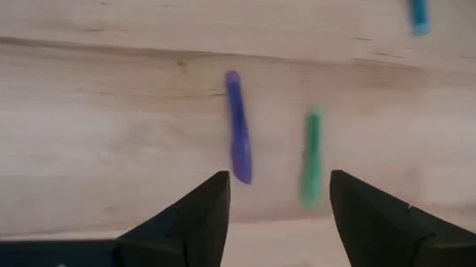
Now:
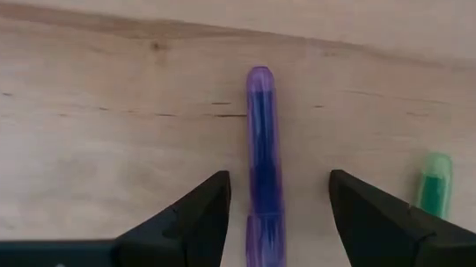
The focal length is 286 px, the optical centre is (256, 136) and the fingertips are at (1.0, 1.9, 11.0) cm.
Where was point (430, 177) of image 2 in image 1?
[314, 116]
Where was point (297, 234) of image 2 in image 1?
[256, 148]
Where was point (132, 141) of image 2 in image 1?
[170, 112]
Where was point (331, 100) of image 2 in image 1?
[267, 83]
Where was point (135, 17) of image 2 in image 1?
[169, 49]
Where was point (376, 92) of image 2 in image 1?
[286, 78]
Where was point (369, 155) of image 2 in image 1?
[285, 107]
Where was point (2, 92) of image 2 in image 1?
[100, 92]
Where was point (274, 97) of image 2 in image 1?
[240, 85]
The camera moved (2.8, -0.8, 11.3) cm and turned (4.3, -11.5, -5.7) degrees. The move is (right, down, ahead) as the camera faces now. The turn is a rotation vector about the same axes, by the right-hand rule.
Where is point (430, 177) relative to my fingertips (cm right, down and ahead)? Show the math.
In image 1: (314, 116)
Lens distortion: small
Corrected for the turn = (314, 116) rotated by (-4.3, 11.5, 5.7) degrees = (378, 146)
Parallax in x = 378 - 430 = -52 px
Pixels from centre = 378 - 256 = 122 px
Depth = (focal length * move right - pixels from centre * move ahead) / parallax = (286 * 2.8 - 122 * 11.3) / (-52) = (800.8 - 1378.6) / (-52) = -577.8 / (-52) = 11.1 cm
Right of the camera = (x - centre x) * depth / focal length = (430 - 256) * 11.1 / 286 = 6.8 cm
Down from the camera = (y - centre y) * depth / focal length = (177 - 136) * 11.1 / 286 = 1.6 cm
From the fingertips = (right, down, depth) - fingertips = (6.8, 1.6, 11.1) - (1.0, 1.9, 11.0) = (5.8, -0.3, 0.1) cm
Between the fingers? no
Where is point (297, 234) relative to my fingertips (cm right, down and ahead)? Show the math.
In image 1: (256, 148)
Lens distortion: small
Corrected for the turn = (256, 148) rotated by (-4.3, 11.5, 5.7) degrees = (312, 173)
Parallax in y = 173 - 234 = -61 px
Pixels from centre = 173 - 136 = 37 px
Depth = (focal length * move down - pixels from centre * move ahead) / parallax = (286 * (-0.8) - 37 * 11.3) / (-61) = (-228.8 - 418.1) / (-61) = -646.9 / (-61) = 10.6 cm
Right of the camera = (x - centre x) * depth / focal length = (297 - 256) * 10.6 / 286 = 1.5 cm
Down from the camera = (y - centre y) * depth / focal length = (234 - 136) * 10.6 / 286 = 3.6 cm
From the fingertips = (right, down, depth) - fingertips = (1.5, 3.6, 10.6) - (1.0, 1.9, 11.0) = (0.5, 1.7, -0.4) cm
Between the fingers? maybe
